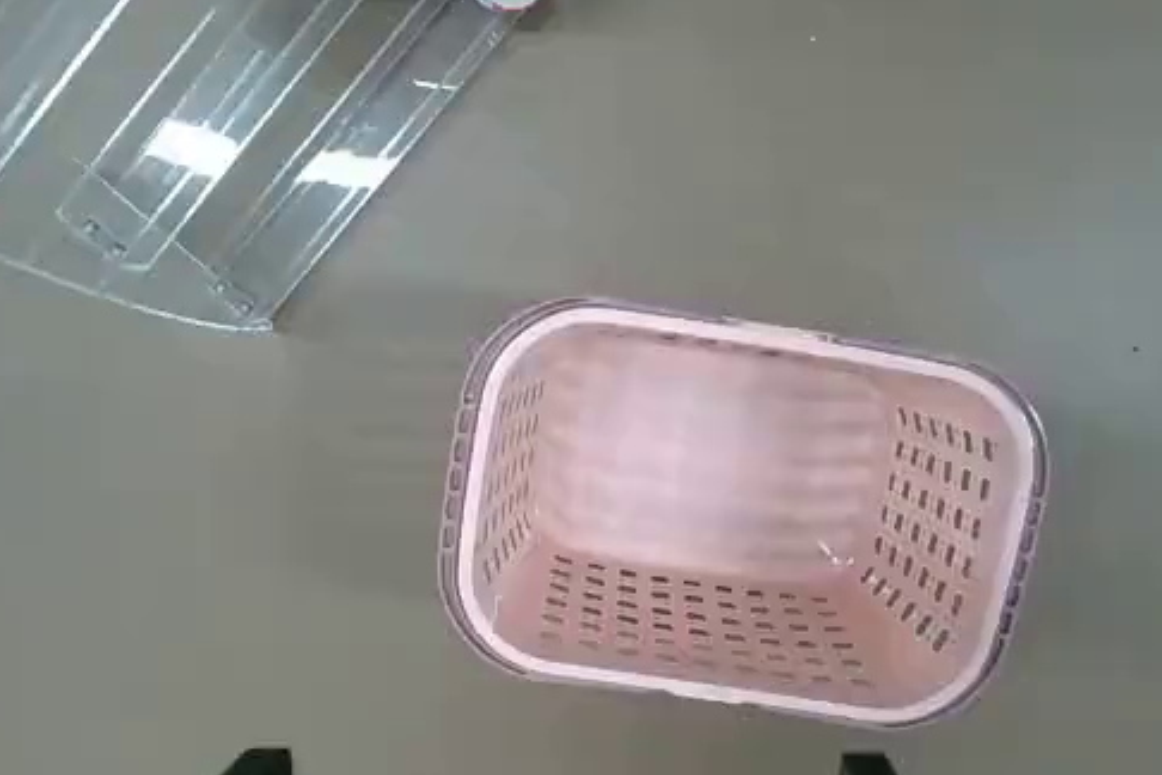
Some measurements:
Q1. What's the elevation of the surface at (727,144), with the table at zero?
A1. 0.0 centimetres

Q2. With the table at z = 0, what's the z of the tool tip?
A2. 48.7 centimetres

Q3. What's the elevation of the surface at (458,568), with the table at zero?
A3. 17.6 centimetres

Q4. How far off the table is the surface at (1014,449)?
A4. 17.2 centimetres

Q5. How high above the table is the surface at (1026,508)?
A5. 17.6 centimetres

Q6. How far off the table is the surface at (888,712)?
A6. 17.6 centimetres

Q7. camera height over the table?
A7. 63.0 centimetres

